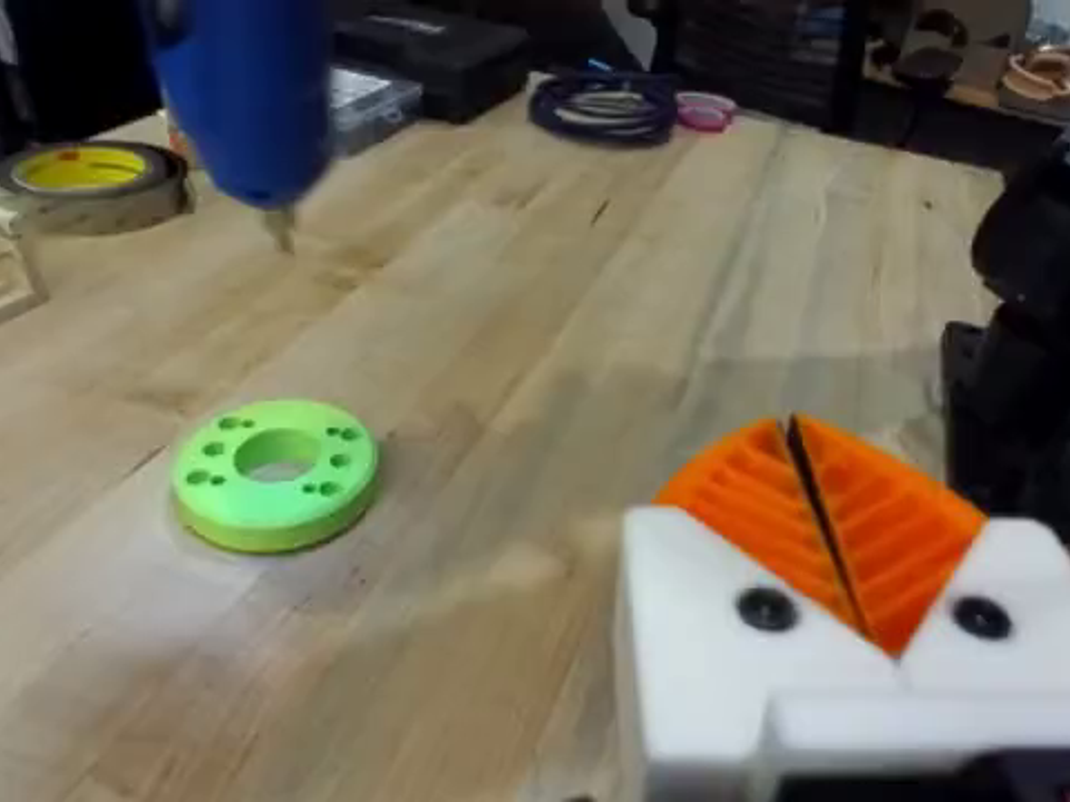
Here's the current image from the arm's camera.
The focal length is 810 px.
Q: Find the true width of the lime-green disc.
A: 87mm
